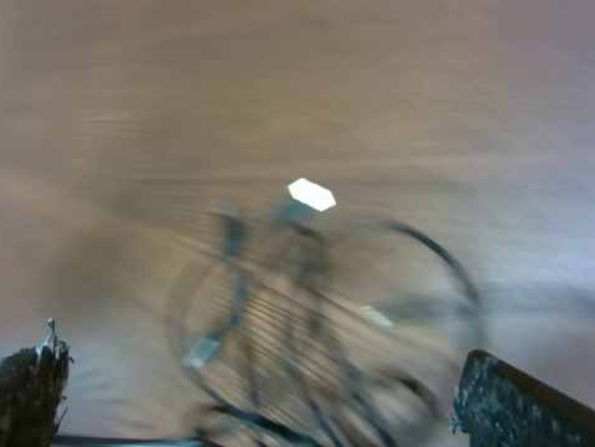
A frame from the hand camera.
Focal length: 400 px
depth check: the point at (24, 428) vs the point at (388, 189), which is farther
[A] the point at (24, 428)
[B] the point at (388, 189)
[B]
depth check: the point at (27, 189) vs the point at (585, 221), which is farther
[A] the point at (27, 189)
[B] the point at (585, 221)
[A]
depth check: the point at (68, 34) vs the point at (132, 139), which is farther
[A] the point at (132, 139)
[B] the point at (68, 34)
[B]
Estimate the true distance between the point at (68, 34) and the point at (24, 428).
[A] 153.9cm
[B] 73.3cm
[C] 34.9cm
[B]
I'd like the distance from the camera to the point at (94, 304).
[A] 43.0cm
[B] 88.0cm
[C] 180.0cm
[A]
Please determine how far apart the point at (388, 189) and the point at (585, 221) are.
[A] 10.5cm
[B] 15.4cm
[A]
